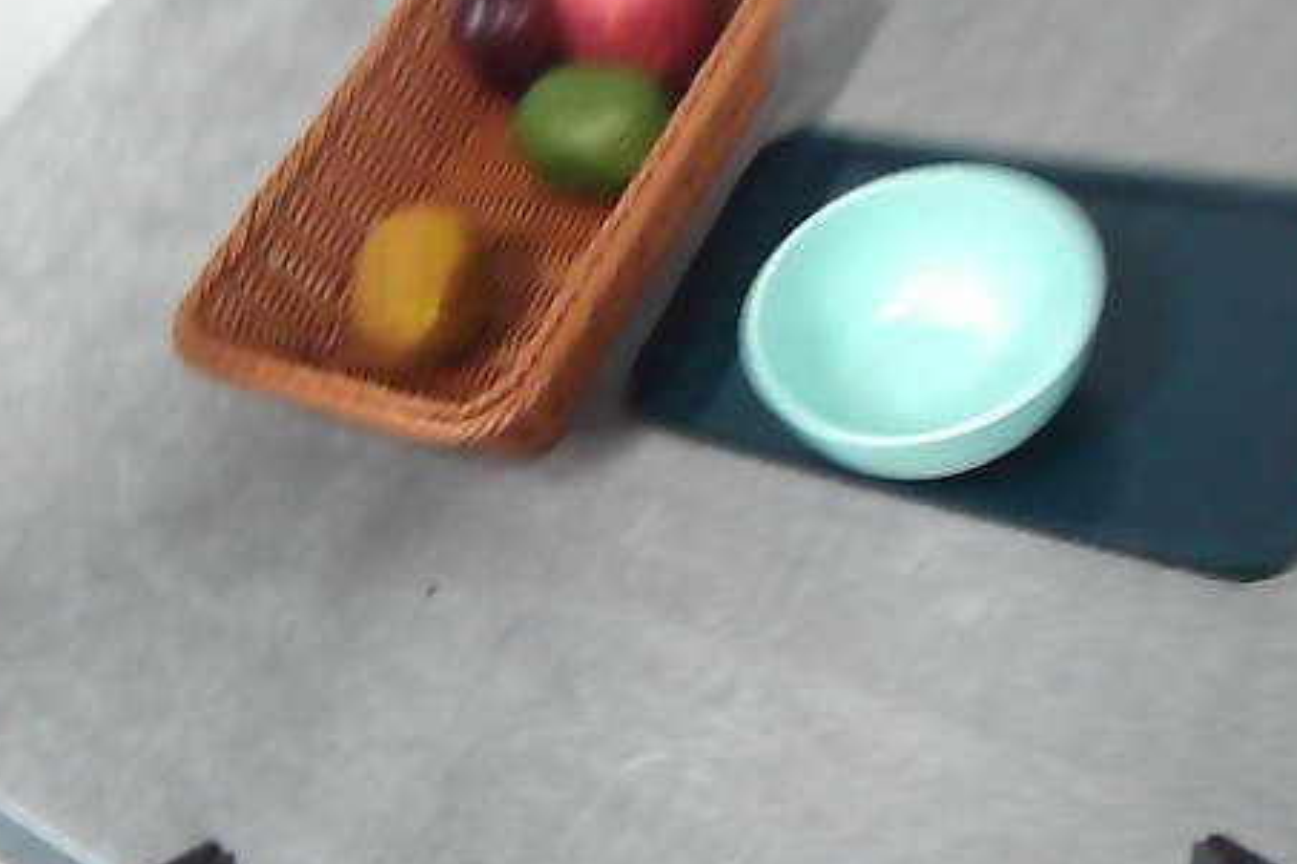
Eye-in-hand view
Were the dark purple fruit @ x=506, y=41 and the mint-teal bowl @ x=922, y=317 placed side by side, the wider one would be the mint-teal bowl.
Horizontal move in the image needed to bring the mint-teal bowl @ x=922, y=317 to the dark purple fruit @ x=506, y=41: left.
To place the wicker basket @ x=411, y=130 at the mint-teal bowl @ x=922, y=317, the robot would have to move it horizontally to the right in the image.
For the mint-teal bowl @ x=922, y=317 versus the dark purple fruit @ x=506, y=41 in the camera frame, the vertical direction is down.
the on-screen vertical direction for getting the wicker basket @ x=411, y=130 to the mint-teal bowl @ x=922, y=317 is down
